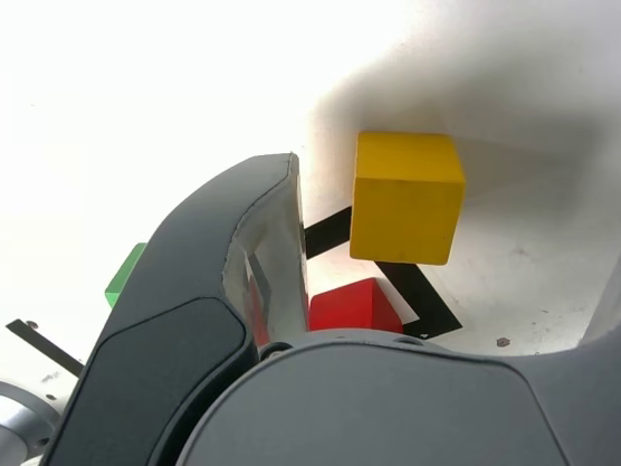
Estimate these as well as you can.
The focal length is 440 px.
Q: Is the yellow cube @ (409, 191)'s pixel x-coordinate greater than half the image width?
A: yes
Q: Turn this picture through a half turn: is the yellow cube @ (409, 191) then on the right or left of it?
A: left
